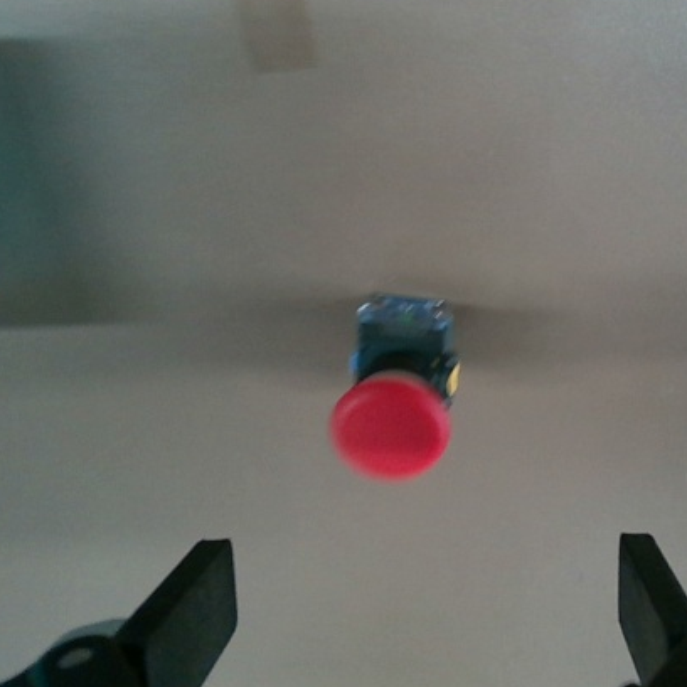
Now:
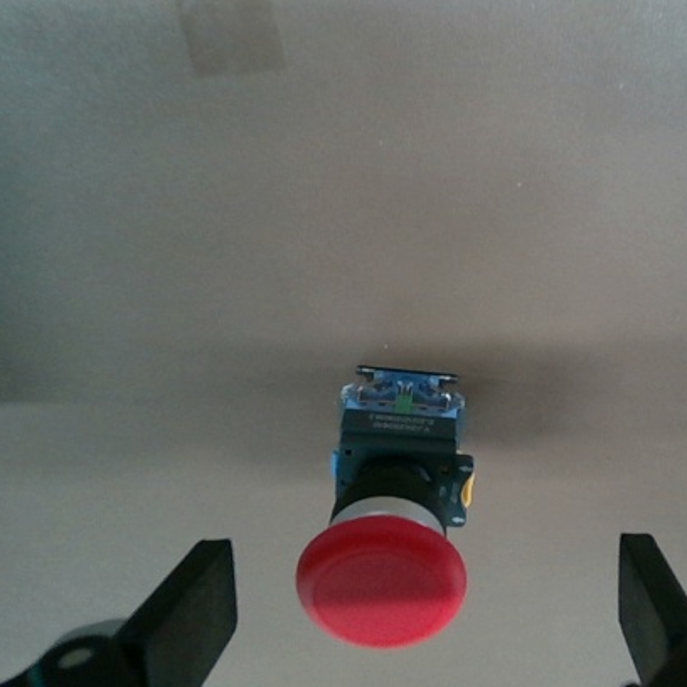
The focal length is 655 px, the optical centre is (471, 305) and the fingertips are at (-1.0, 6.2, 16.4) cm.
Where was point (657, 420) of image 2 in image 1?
[602, 339]
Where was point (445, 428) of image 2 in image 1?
[436, 336]
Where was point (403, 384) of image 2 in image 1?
[405, 307]
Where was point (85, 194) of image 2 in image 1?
[166, 160]
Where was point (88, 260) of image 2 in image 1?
[166, 211]
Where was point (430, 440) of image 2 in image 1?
[425, 343]
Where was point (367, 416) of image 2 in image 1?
[378, 327]
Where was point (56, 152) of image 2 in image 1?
[147, 129]
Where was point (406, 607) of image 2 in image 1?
[405, 446]
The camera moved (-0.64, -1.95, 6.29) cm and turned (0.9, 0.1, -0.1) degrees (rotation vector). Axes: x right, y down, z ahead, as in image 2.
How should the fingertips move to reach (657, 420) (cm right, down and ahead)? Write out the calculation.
In image 1: (602, 339)
Lens distortion: small
Without the rotation = (602, 339) rotated by (-0.9, -0.1, 0.1) degrees = (601, 350)
Parallax in y = 350 − 420 = -70 px
Pixels from centre = 350 − 305 = 45 px
Depth = (focal length × move down − pixels from centre × move ahead) / parallax = (655 × (-1.95) − 45 × 6.29) / (-70) = (-1277.25 − 283.05) / (-70) = -1560.3 / (-70) = 22.3 cm
Right of the camera = (x − centre x) × depth / focal length = (657 − 471) × 22.3 / 655 = 6.3 cm
Down from the camera = (y − centre y) × depth / focal length = (420 − 305) × 22.3 / 655 = 3.9 cm
Offset = (right, down, depth) − fingertips = (6.3, 3.9, 22.3) − (-1.0, 6.2, 16.4) = (7.3, -2.3, 5.9) cm
Is that point where the fingertips would close? no
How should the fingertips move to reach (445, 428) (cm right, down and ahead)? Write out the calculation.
In image 1: (436, 336)
Lens distortion: small
Without the rotation = (436, 336) rotated by (-0.9, -0.1, 0.1) degrees = (435, 346)
Parallax in y = 346 − 428 = -82 px
Pixels from centre = 346 − 305 = 41 px
Depth = (focal length × move down − pixels from centre × move ahead) / parallax = (655 × (-1.95) − 41 × 6.29) / (-82) = (-1277.25 − 257.89) / (-82) = -1535.14 / (-82) = 18.7 cm
Right of the camera = (x − centre x) × depth / focal length = (445 − 471) × 18.7 / 655 = -0.7 cm
Down from the camera = (y − centre y) × depth / focal length = (428 − 305) × 18.7 / 655 = 3.5 cm
Offset = (right, down, depth) − fingertips = (-0.7, 3.5, 18.7) − (-1.0, 6.2, 16.4) = (0.3, -2.7, 2.3) cm
Is that point where the fingertips would close? no
